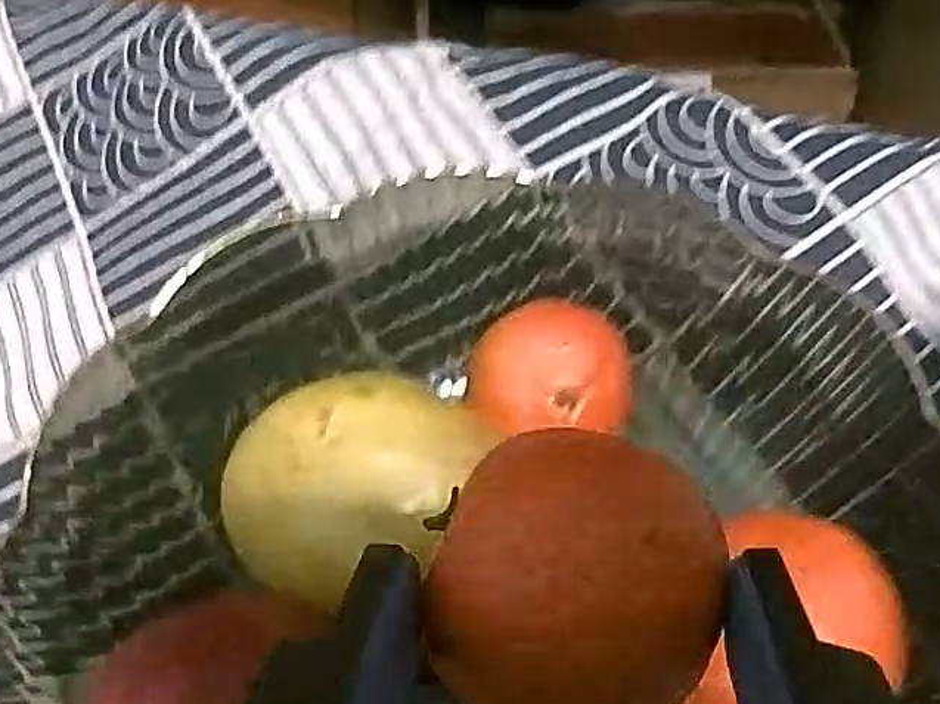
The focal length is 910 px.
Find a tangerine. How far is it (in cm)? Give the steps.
Position in the image: (551, 366)
Endpoints: (468, 367), (631, 365)
Apparent size = √((631 - 468)² + (367 - 365)²) = 163 px
Real size ≈ 4.3 cm
Depth = focal length · real size / apparent size = 910 · 4.3 / 163 = 24.0 cm
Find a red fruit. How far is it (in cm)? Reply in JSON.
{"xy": [167, 684], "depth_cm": 16.1}
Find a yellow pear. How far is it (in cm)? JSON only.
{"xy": [329, 484], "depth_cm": 19.4}
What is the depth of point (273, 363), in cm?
27.0
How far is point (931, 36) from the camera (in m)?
0.55
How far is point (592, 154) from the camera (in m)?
0.31
